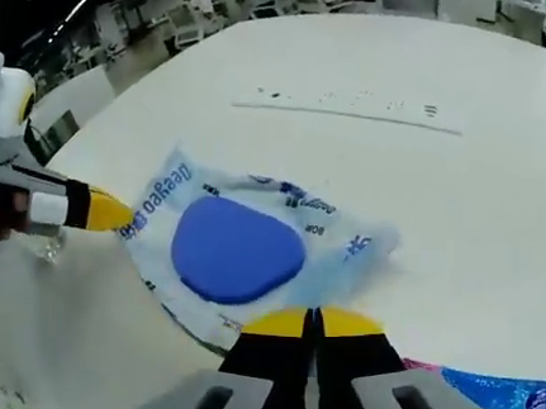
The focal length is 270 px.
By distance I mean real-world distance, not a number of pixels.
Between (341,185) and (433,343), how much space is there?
0.456 ft

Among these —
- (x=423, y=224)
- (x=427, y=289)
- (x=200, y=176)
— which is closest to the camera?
(x=427, y=289)

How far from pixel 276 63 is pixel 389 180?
0.33 m

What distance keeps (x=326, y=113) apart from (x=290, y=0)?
2.50m

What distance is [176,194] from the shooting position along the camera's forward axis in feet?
0.77

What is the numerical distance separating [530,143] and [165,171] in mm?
381

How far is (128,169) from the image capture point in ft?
1.03

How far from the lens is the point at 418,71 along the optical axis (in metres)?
0.31

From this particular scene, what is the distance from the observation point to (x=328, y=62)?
38.4 centimetres

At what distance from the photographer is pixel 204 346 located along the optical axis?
0.15 metres

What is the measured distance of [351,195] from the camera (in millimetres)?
202

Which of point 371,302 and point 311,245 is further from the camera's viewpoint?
point 311,245

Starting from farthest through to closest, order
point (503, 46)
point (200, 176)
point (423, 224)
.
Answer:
point (503, 46), point (200, 176), point (423, 224)

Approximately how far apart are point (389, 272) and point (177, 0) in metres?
5.81

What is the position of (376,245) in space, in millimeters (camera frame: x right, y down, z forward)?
(63, 25, 153)

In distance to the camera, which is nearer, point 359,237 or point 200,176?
point 359,237

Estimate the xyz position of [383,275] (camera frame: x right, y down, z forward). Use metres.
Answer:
(0.068, 0.046, 0.155)

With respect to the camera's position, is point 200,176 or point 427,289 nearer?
point 427,289

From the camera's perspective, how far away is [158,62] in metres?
3.81

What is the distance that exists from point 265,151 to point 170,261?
14.0 cm

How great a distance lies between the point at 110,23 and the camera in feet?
11.92

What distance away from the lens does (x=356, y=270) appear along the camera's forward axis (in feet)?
0.50

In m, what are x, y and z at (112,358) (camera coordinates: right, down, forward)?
(-0.129, 0.119, 0.154)
